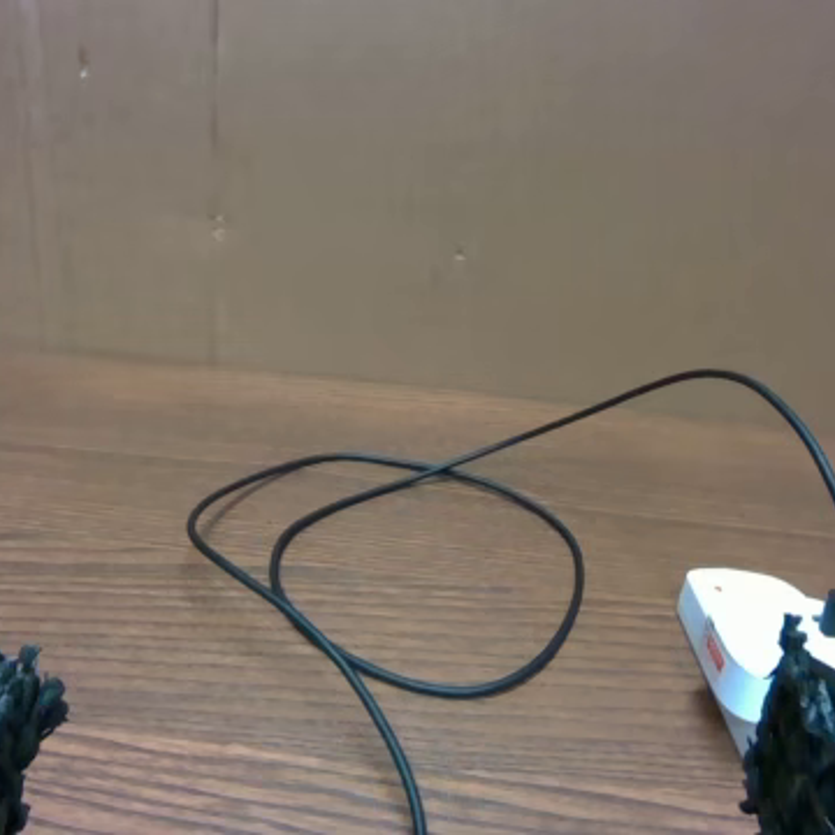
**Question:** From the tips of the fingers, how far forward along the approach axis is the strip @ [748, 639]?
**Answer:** About 16.9 centimetres

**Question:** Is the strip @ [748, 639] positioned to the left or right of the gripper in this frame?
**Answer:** Right

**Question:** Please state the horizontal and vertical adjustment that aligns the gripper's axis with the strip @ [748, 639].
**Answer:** Right 13.9 centimetres, down 13.9 centimetres

